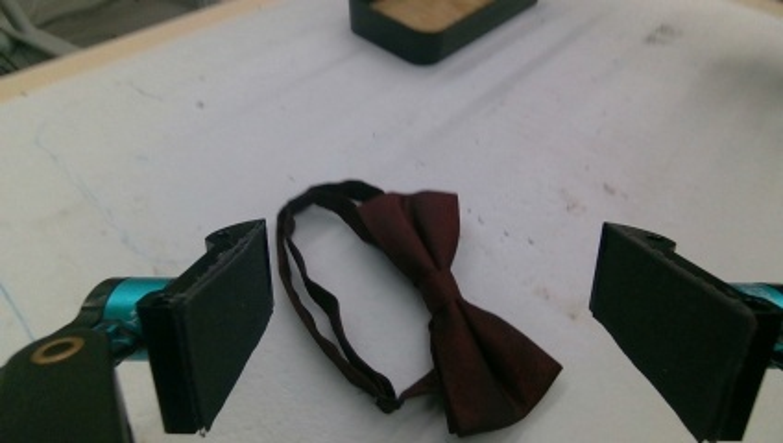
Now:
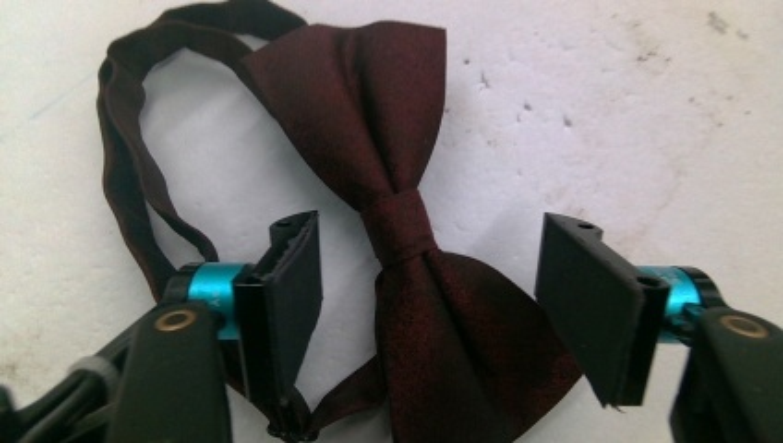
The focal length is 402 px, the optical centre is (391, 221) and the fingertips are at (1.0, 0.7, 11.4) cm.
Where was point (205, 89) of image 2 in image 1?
[323, 225]
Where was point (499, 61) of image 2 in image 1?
[488, 211]
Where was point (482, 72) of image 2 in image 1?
[479, 216]
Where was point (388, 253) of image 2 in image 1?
[436, 303]
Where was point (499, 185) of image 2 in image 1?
[494, 275]
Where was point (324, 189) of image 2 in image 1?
[396, 275]
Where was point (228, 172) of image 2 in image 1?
[338, 269]
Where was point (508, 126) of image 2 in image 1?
[496, 244]
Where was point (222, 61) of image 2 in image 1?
[335, 211]
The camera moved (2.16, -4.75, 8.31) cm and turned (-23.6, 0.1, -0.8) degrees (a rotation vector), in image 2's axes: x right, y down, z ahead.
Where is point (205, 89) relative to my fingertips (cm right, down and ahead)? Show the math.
Same point in image 1: (323, 225)
Lens distortion: small
Corrected for the turn = (323, 225) rotated by (23.6, -0.1, 0.8) degrees = (317, 49)
Parallax in x = 317 - 205 = 112 px
Pixels from centre = 317 - 391 = -74 px
Depth = (focal length · move right - pixels from centre · move ahead) / parallax = (402 · 2.16 - (-74) · 8.31) / 112 = (868.32 - (-614.94)) / 112 = 1483.26 / 112 = 13.2 cm
Right of the camera = (x - centre x) · depth / focal length = (205 - 391) · 13.2 / 402 = -6.1 cm
Down from the camera = (y - centre y) · depth / focal length = (89 - 221) · 13.2 / 402 = -4.3 cm
Offset = (right, down, depth) - fingertips = (-6.1, -4.3, 13.2) - (1.0, 0.7, 11.4) = (-7.1, -5.0, 1.8) cm
Would the fingertips close on that exact spot? no
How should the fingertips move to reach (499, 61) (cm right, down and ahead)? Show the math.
Same point in image 1: (488, 211)
Lens distortion: small
Corrected for the turn = (488, 211) rotated by (23.6, -0.1, 0.8) degrees = (499, 35)
Parallax in y = 35 - 61 = -26 px
Pixels from centre = 35 - 221 = -186 px
Depth = (focal length · move down - pixels from centre · move ahead) / parallax = (402 · (-4.75) - (-186) · 8.31) / (-26) = (-1909.5 - (-1545.66)) / (-26) = -363.84 / (-26) = 14.0 cm
Right of the camera = (x - centre x) · depth / focal length = (499 - 391) · 14.0 / 402 = 3.8 cm
Down from the camera = (y - centre y) · depth / focal length = (61 - 221) · 14.0 / 402 = -5.6 cm
Offset = (right, down, depth) - fingertips = (3.8, -5.6, 14.0) - (1.0, 0.7, 11.4) = (2.8, -6.3, 2.6) cm
Would the fingertips close on that exact spot? no
